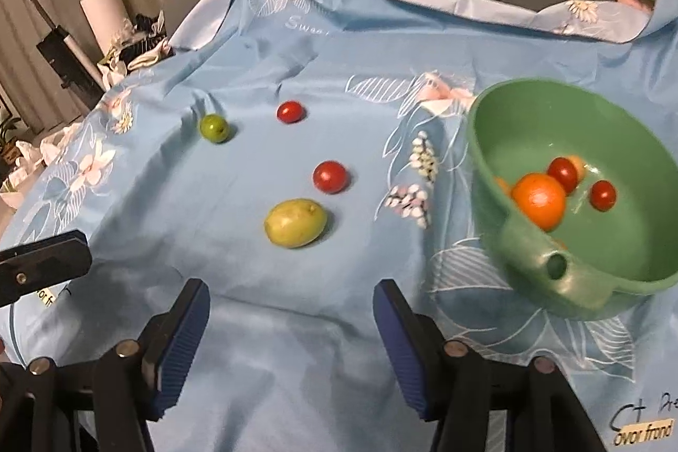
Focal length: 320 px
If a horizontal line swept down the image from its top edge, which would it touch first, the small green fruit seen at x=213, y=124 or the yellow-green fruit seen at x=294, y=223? the small green fruit
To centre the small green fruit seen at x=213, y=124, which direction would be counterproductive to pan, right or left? right
